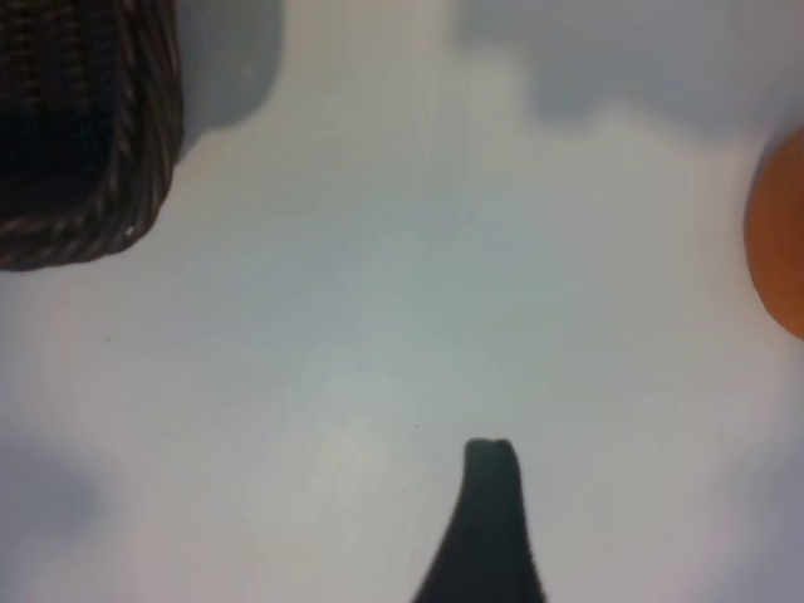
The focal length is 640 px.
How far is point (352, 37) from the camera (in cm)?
22.7
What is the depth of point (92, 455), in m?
0.239
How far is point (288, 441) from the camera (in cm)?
23.4
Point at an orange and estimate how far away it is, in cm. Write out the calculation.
Pixel: (780, 239)
Endpoints: (773, 136), (773, 318)
Apparent size = 318 - 136 = 182 px
Actual size ≈ 6.2 cm
Distance = focal length · actual size / apparent size = 640 · 6.2 / 182 = 21.8 cm
